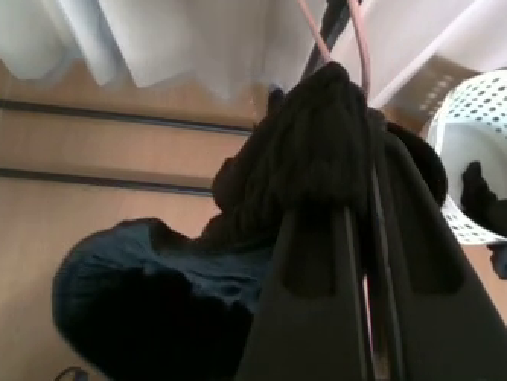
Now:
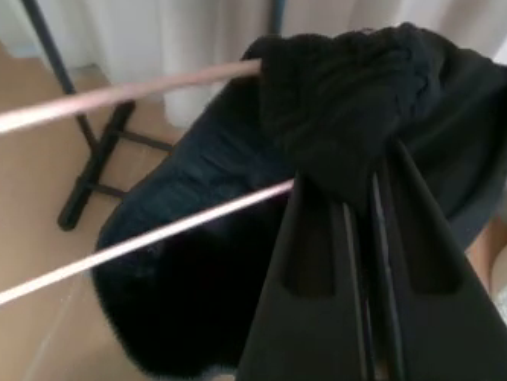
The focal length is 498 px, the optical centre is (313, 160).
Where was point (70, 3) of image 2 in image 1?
out of view
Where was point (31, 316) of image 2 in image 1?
out of view
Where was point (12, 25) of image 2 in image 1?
out of view
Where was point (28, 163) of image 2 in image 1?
out of view
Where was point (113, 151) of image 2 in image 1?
out of view
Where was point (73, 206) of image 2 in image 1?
out of view
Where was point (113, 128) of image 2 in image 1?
out of view
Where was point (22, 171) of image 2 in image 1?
out of view
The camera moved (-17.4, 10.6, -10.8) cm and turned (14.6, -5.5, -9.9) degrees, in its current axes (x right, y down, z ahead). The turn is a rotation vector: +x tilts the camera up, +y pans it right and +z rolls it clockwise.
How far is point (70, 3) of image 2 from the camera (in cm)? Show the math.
Same point in image 1: out of view, so can't triangulate
Depth by eye ≈ 119.0 cm
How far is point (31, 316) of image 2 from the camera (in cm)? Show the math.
Same point in image 1: out of view, so can't triangulate
Depth by eye ≈ 114.2 cm
